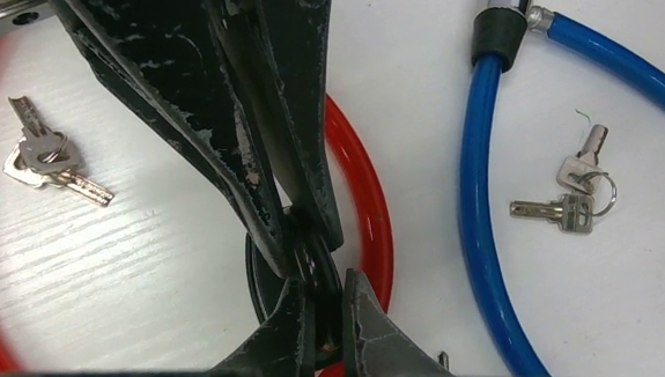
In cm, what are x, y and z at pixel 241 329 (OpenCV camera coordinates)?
(-3.6, 5.5, 19.3)

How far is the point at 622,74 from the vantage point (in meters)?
0.256

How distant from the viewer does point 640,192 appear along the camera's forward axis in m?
0.245

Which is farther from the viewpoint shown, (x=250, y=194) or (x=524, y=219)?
(x=524, y=219)

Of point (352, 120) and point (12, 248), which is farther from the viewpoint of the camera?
point (352, 120)

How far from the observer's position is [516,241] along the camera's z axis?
0.739 ft

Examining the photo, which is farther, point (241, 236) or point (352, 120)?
point (352, 120)

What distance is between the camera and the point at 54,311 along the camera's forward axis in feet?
0.601

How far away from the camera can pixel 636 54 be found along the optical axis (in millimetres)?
269

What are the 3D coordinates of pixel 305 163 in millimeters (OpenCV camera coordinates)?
(-6, -5, 115)

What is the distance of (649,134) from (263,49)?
0.779ft

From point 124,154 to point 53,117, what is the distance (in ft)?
0.104

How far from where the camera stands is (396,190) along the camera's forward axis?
22.2 cm

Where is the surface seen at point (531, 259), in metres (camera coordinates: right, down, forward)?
(0.090, 0.032, 0.224)

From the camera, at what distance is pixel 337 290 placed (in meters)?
0.124

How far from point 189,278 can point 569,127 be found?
0.633 ft

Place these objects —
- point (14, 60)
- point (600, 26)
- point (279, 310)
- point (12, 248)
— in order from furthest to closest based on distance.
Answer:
1. point (600, 26)
2. point (14, 60)
3. point (12, 248)
4. point (279, 310)

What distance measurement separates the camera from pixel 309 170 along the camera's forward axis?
0.117 meters

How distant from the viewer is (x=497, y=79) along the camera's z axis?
230 mm

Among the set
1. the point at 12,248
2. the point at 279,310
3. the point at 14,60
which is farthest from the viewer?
the point at 14,60

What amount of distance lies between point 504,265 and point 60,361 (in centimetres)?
18.4

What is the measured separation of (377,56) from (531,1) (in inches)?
3.02

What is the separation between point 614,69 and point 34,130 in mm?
268
